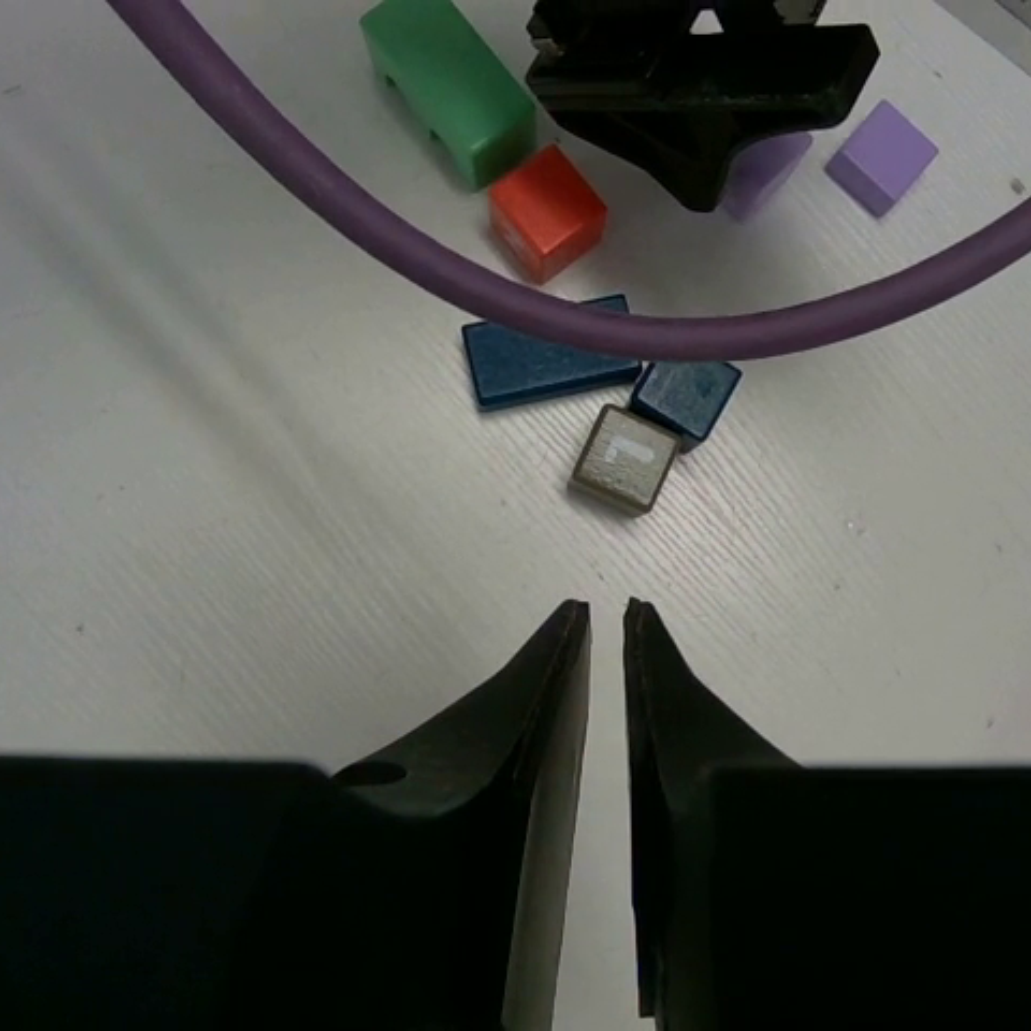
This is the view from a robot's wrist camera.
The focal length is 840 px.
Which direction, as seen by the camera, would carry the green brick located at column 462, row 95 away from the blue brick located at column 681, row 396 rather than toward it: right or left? left
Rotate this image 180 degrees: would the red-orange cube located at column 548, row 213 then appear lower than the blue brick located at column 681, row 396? yes
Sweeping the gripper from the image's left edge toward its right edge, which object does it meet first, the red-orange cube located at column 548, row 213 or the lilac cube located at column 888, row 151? the red-orange cube
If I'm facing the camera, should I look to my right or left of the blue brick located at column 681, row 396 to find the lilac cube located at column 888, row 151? left
